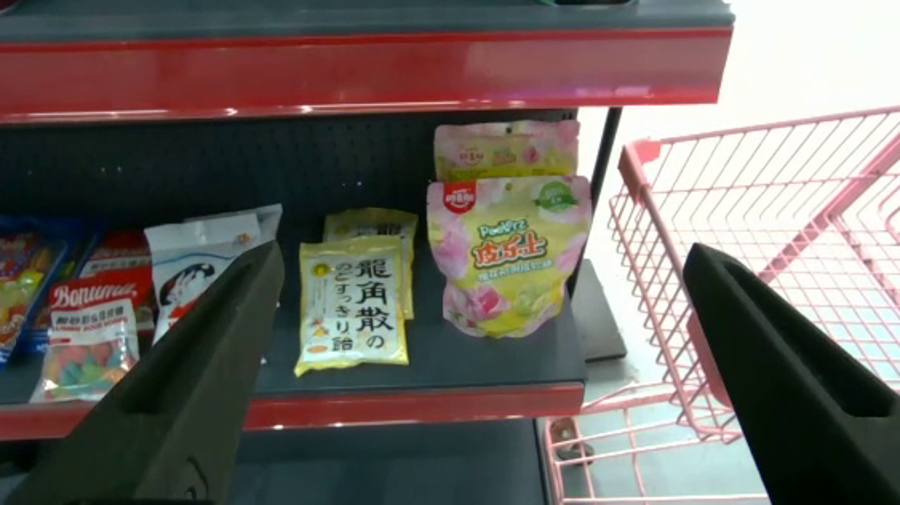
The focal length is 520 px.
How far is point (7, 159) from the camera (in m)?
0.69
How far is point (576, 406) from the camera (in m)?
0.62
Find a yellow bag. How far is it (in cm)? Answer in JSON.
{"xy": [357, 302], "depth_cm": 64.4}
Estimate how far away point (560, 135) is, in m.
0.57
